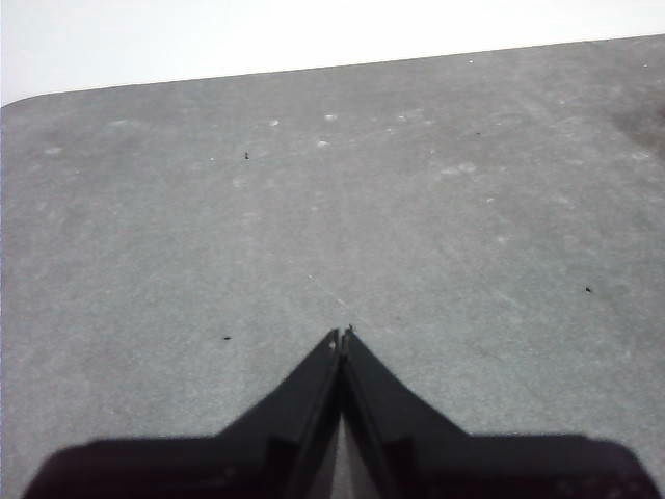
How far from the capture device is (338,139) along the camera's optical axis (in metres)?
0.479

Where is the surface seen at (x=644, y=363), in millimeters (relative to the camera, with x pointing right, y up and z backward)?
(154, -57, -240)

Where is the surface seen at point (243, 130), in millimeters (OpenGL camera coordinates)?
(-105, 129, -511)

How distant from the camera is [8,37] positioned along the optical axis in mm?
600

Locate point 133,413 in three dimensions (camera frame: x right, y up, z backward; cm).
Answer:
(-10.3, -8.1, -23.5)

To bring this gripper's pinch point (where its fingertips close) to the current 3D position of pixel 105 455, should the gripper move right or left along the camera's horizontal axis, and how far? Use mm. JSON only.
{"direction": "left", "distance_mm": 27}

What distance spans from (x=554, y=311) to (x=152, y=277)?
255 mm

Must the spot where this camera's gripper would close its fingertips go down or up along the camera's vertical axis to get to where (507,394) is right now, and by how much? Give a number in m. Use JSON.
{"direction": "down", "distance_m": 0.044}

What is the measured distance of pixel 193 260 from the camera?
0.333m

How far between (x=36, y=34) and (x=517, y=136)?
0.602 metres

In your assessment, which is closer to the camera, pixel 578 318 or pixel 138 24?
pixel 578 318

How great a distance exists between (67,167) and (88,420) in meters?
0.315

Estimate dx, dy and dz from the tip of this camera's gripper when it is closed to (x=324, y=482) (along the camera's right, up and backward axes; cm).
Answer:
(-0.3, -2.5, 2.7)

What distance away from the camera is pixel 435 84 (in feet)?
1.938

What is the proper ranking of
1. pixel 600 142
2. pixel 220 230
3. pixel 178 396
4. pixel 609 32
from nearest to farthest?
pixel 178 396 < pixel 220 230 < pixel 600 142 < pixel 609 32

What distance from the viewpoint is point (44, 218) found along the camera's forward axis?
1.274 feet

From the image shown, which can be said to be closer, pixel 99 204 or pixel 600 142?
pixel 99 204

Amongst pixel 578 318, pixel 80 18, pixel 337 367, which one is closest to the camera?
pixel 337 367

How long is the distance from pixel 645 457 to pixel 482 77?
0.508 metres

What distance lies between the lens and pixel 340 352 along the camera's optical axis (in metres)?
0.115

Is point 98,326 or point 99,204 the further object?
point 99,204

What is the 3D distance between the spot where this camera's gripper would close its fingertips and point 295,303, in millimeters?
162

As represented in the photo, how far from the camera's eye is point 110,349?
10.62 inches

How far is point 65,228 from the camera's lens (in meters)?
0.376

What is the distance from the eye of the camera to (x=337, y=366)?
4.39 inches

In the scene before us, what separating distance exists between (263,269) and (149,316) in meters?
0.076

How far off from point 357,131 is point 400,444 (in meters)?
0.454
